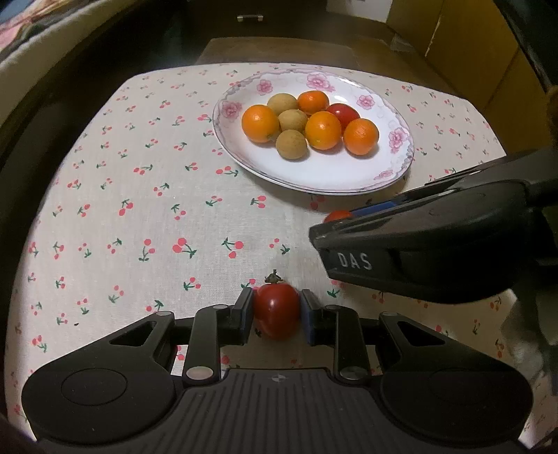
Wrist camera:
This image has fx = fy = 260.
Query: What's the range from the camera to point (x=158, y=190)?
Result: Point (x=158, y=190) sits about 20.9 cm away.
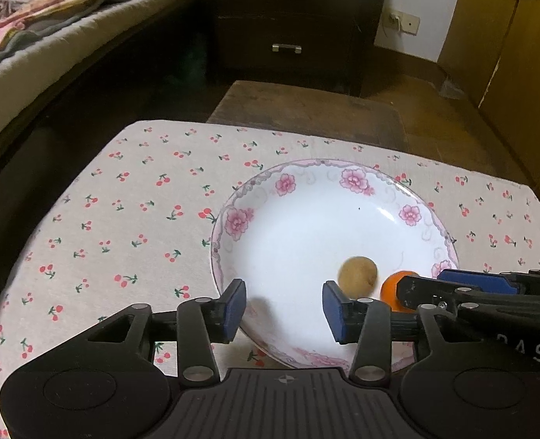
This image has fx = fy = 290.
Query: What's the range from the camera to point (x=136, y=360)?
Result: Point (x=136, y=360) sits about 6.3 cm away.
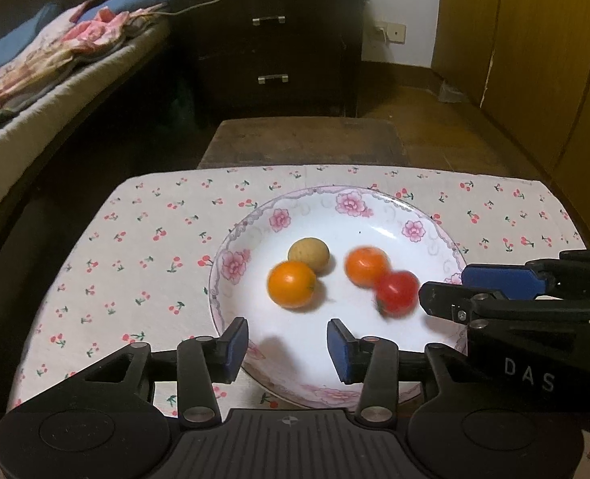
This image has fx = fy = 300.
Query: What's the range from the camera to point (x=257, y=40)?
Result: Point (x=257, y=40) sits about 76.5 cm away.
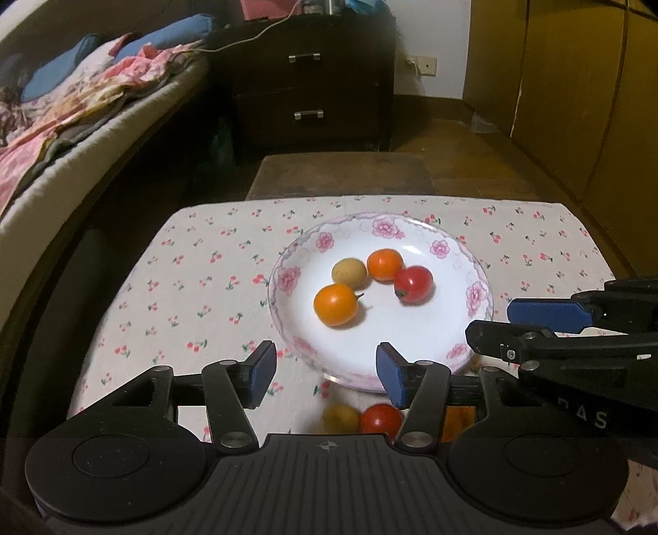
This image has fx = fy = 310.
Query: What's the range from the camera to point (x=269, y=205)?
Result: Point (x=269, y=205) sits about 38.3 cm away.
